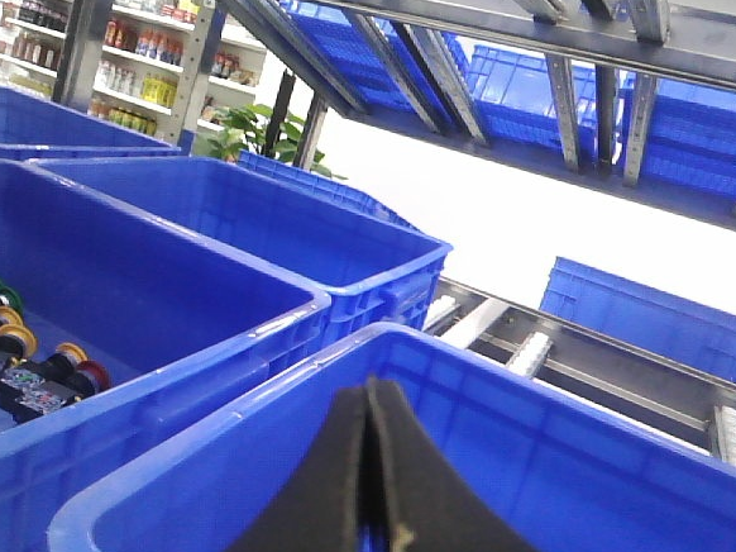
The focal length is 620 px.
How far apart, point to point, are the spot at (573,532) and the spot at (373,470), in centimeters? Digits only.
42.7
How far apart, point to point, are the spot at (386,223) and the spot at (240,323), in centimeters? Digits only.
32.3
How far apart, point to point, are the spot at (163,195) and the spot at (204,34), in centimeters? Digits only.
107.9
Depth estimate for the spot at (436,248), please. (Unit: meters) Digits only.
0.801
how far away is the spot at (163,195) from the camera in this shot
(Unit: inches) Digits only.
35.3
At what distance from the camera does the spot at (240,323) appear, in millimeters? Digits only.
562
